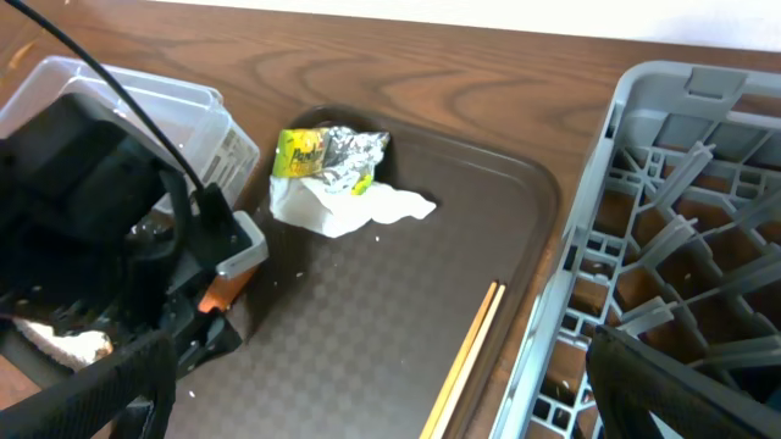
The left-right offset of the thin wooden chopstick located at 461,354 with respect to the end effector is 2.3 in right.
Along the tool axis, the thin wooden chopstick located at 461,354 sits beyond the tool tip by 6.8 in.
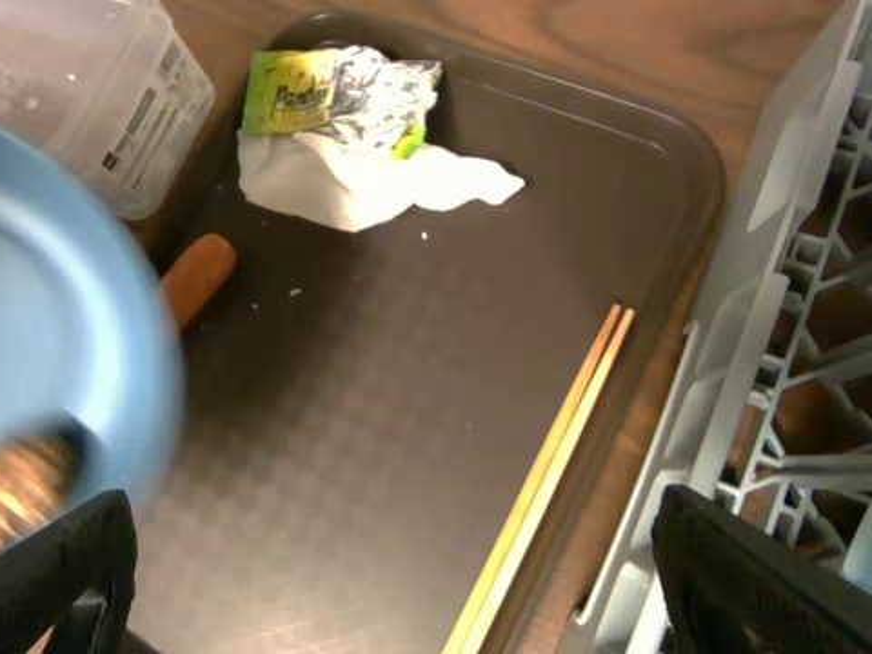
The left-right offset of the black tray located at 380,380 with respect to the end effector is 0.5 in left.
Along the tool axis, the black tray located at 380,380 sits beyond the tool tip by 8.6 in.
